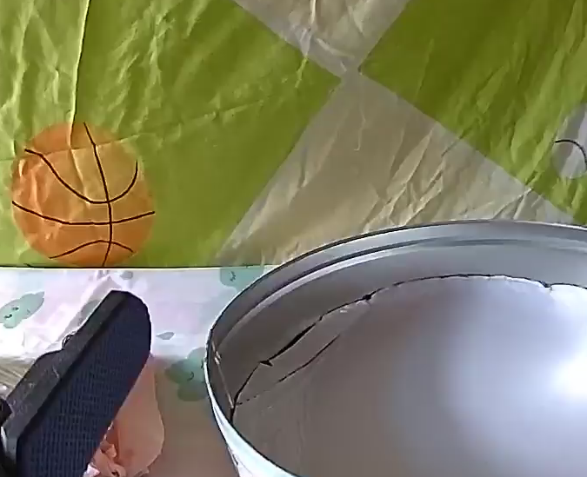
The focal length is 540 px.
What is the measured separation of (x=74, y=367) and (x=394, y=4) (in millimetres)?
375

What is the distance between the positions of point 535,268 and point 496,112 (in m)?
0.152

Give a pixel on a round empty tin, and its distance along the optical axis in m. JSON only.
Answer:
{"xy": [452, 422], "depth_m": 0.265}

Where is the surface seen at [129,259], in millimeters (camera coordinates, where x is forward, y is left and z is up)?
(499, 158, -24)

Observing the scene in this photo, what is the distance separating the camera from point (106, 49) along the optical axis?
39.9 cm

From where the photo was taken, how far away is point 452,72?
1.374 ft

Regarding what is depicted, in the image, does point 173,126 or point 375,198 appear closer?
point 173,126

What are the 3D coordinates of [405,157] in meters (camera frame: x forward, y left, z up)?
(0.452, -0.097, 0.069)

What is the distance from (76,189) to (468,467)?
1.259 feet

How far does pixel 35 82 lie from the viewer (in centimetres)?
41.2

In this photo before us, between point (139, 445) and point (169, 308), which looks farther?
point (169, 308)

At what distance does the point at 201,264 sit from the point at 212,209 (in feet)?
0.200

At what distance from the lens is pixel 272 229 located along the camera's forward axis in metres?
0.484

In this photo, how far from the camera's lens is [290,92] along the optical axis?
0.415m

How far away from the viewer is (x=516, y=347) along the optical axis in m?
0.314

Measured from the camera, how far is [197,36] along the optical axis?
0.393 meters

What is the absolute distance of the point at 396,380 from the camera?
1.012 ft

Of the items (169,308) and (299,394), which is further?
(169,308)
